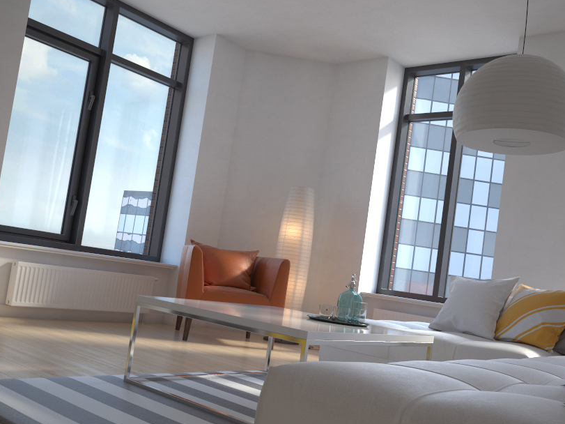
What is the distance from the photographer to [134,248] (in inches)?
246

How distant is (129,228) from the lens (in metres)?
6.19

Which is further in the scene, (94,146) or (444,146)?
(444,146)

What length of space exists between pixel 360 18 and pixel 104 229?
122 inches

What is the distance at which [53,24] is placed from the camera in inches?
216

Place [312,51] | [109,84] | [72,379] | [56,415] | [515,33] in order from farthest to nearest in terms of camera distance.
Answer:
[312,51] > [109,84] > [515,33] > [72,379] > [56,415]

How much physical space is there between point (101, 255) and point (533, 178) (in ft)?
12.4

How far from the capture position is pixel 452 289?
14.4 ft

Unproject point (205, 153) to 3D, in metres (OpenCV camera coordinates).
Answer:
(-0.78, -0.60, 6.32)

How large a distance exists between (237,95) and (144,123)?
104 cm

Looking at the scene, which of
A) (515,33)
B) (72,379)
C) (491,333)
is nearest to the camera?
(72,379)

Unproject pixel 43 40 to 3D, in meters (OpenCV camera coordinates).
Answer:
(-2.09, -1.49, 5.37)

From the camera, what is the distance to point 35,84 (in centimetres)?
537

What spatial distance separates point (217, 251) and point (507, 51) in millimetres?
3264

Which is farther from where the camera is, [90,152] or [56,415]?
[90,152]

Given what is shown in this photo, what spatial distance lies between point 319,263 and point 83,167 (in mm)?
2558

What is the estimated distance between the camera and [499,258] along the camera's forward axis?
17.4ft

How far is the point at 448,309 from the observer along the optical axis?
426 centimetres

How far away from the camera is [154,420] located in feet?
7.80

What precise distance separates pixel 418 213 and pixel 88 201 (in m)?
3.28

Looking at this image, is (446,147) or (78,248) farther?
(446,147)

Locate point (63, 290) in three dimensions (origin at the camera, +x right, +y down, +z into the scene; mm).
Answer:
(-1863, 667, 5186)

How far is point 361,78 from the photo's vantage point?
257 inches
